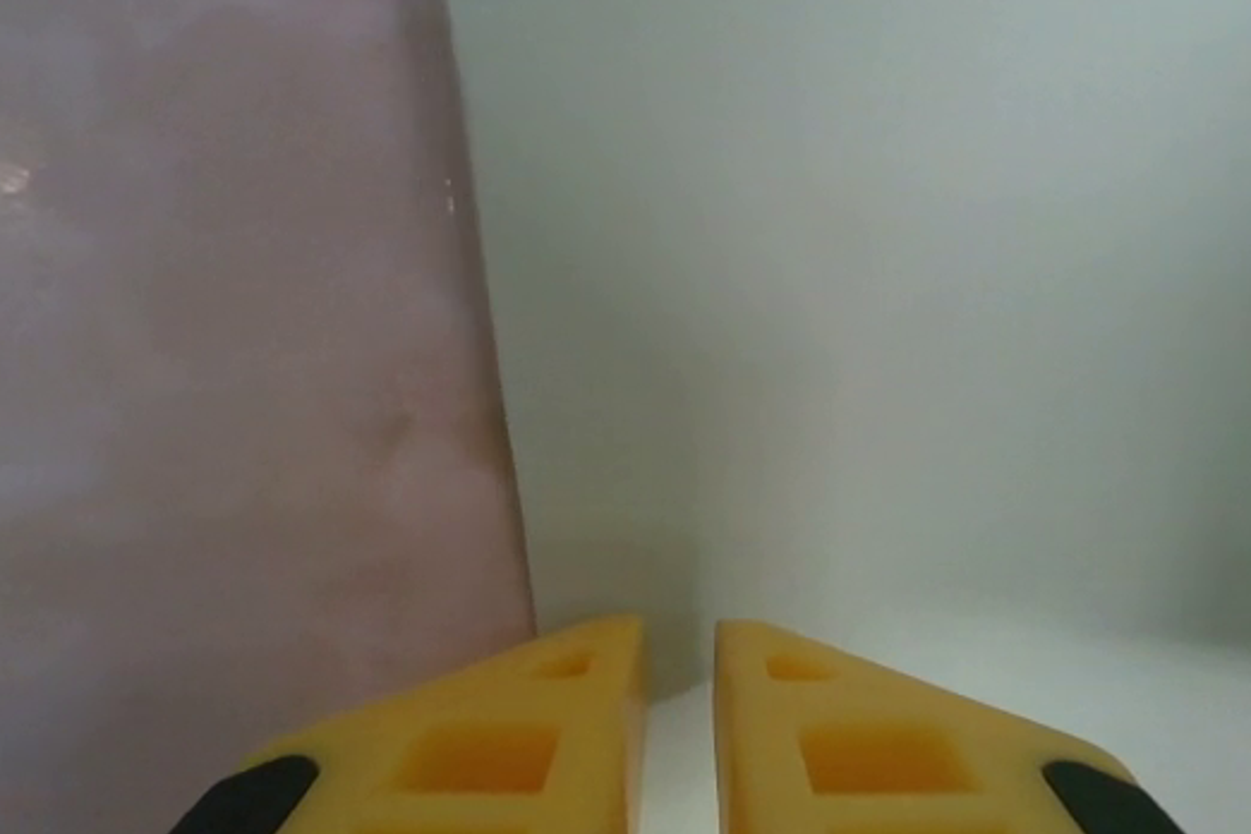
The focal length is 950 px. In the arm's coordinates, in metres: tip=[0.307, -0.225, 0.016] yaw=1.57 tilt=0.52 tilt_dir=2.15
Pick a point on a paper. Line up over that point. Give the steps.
Paper: at (899, 113)
Where the gripper would land: (667, 646)
Offset right in the picture ~ 0.025 m
Offset up in the picture ~ 0.054 m
Picture right, in the arm's axes = (cos(yaw), sin(yaw)) = (cos(1.57), sin(1.57)) = (0.001, 1.000)
Picture up, in the arm's axes = (-sin(yaw), cos(yaw)) = (-1.000, 0.001)
Move = offset right * picture right + offset up * picture up = 0.025 * (0.001, 1.000) + 0.054 * (-1.000, 0.001) = (-0.054, 0.025) m
New position = tip + move = (0.307, -0.225) + (-0.054, 0.025) = (0.253, -0.200) m
Distance to move = sqrt((-0.054)**2 + 0.025**2) = 0.060 m
Lined up before the move (within 0.02 m)? 0.060 >= 0.02, so no
